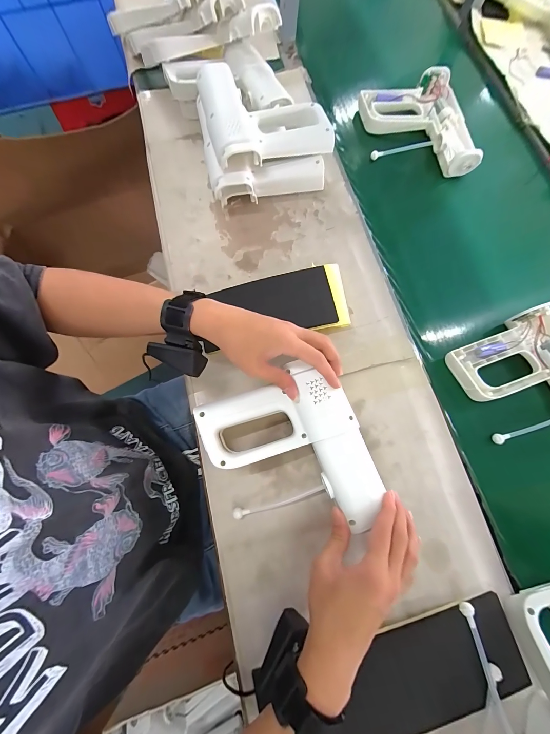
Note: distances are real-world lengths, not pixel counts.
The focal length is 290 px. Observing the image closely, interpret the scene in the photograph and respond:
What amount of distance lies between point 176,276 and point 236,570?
1.380 feet

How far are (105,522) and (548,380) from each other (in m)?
0.604

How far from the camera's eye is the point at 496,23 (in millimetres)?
663

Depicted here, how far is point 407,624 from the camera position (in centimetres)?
33.4

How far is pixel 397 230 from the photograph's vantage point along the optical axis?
72.9 cm

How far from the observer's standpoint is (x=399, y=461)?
39.2 cm

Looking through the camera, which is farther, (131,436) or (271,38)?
(271,38)

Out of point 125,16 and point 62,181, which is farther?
point 62,181

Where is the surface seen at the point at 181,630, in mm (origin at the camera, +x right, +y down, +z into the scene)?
(-259, 733, 804)

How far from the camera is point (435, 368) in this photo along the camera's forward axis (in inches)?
17.71

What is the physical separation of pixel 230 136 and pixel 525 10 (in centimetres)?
81.9

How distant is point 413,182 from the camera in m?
0.605

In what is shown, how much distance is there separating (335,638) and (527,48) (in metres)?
1.136

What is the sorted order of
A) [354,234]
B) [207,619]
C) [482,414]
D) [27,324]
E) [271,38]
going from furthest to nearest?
[207,619] → [271,38] → [354,234] → [482,414] → [27,324]

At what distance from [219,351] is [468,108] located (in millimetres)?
844

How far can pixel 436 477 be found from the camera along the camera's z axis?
1.271 feet

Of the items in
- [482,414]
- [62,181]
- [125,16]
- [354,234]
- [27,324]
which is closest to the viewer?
[27,324]

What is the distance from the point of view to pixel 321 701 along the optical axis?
0.245 metres

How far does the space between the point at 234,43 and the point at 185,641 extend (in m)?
1.325

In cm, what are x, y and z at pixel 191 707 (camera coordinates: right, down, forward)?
(-18.9, 76.8, 65.3)

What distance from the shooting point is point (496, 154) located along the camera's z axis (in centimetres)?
63.8

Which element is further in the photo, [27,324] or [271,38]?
[271,38]

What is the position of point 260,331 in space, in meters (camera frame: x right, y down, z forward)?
(-0.016, -0.038, 0.313)
